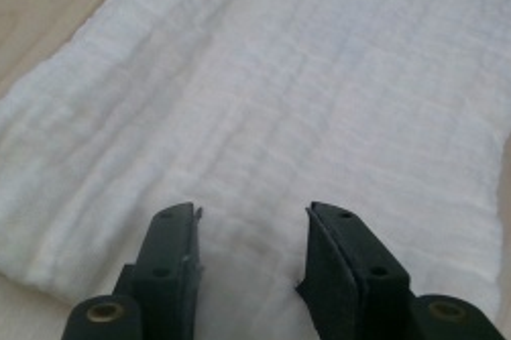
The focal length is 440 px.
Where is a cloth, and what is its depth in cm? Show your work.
Location: (308, 100)
Edge pixels: (86, 23), (502, 229)
Size in pixels = √((502 − 86)² + (229 − 23)²) = 464 px
Physical size ≈ 14.9 cm
Depth = focal length × physical size ÷ size in pixels = 440 × 14.9 ÷ 464 = 14.1 cm
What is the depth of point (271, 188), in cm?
12.9
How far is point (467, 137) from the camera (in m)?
0.156
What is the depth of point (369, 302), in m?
0.071
